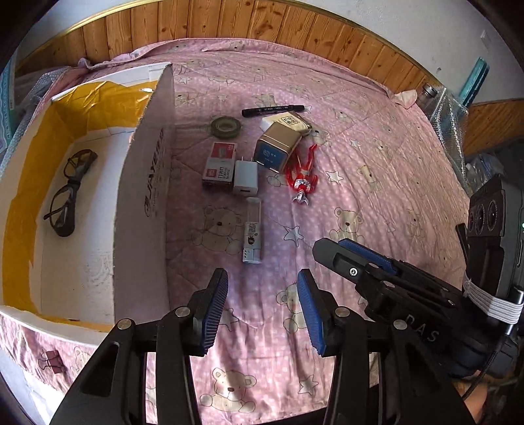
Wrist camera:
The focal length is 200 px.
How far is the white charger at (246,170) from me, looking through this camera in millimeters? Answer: approximately 251 mm
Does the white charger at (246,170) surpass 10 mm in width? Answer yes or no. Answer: yes
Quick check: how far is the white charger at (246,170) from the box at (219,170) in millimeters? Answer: approximately 35 mm
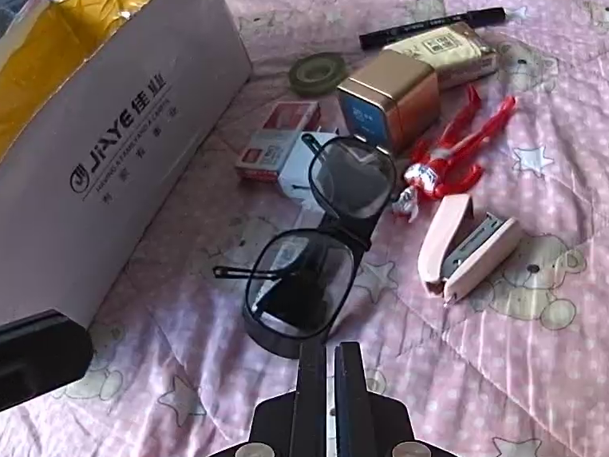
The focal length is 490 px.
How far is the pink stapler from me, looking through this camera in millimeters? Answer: approximately 257 mm
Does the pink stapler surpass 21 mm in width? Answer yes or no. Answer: yes
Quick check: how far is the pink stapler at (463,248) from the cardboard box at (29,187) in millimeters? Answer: approximately 245 mm
